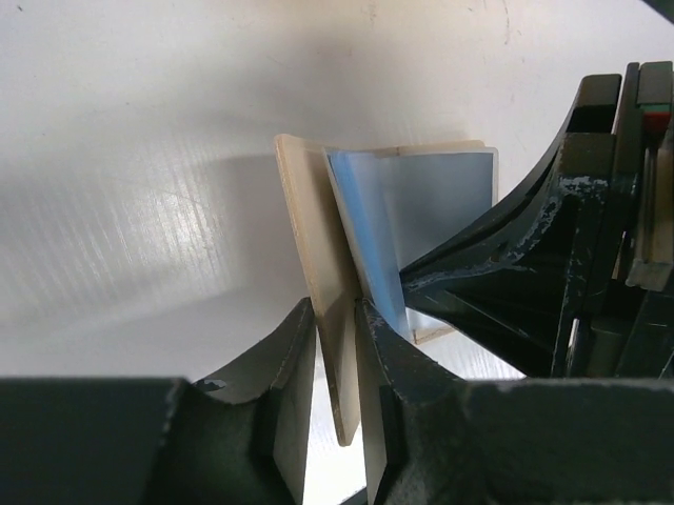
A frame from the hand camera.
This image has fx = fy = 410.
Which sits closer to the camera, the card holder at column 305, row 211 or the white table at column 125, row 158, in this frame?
Should be the card holder.

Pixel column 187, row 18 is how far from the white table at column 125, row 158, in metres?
That's roughly 0.061 m.

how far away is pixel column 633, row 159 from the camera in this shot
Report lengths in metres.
Roughly 0.092 m.

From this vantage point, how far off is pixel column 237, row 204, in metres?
The depth is 0.176 m.

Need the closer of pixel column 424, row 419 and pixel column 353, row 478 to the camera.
Pixel column 424, row 419 is closer.

